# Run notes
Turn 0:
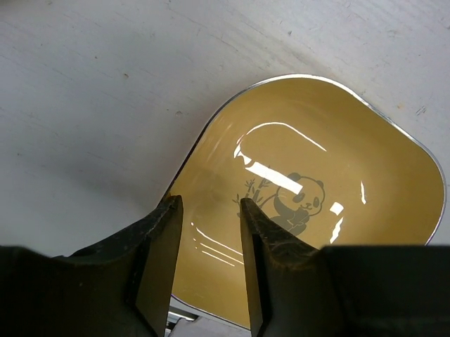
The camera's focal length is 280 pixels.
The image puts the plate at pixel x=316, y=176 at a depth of 17 centimetres.
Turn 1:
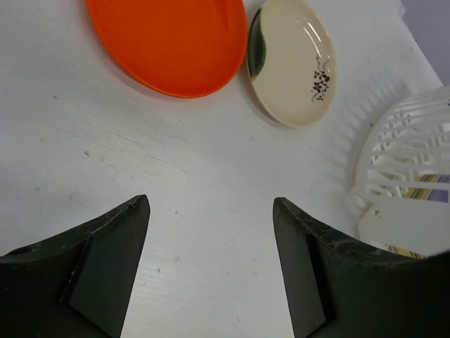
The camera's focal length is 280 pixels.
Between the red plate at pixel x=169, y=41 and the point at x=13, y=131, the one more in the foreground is the point at x=13, y=131.
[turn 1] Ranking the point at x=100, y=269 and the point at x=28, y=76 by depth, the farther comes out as the point at x=28, y=76.
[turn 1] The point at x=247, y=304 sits 31 centimetres from the camera.
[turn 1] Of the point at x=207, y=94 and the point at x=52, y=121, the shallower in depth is the point at x=52, y=121.
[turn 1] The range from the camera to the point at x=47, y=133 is 20 centimetres.
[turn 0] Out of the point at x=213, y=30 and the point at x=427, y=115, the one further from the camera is the point at x=427, y=115.
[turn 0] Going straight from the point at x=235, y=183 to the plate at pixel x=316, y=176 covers 5 centimetres.
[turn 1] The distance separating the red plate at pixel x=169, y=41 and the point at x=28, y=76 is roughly 12 centimetres.
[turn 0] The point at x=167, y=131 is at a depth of 16 centimetres.
